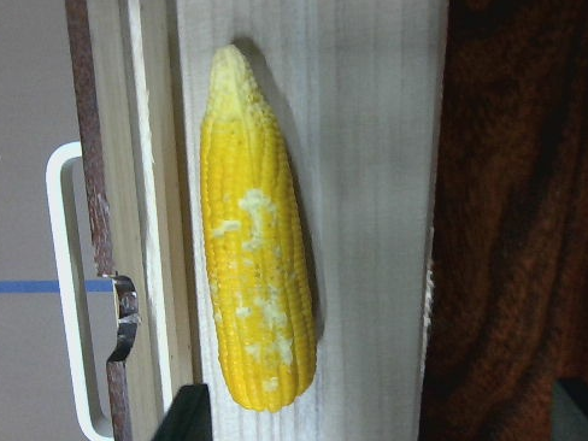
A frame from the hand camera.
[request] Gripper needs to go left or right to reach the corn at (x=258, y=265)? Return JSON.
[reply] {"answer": "left"}
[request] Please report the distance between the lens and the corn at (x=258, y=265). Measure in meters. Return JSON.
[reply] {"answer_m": 0.251}
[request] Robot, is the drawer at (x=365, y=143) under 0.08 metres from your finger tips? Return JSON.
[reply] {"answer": false}
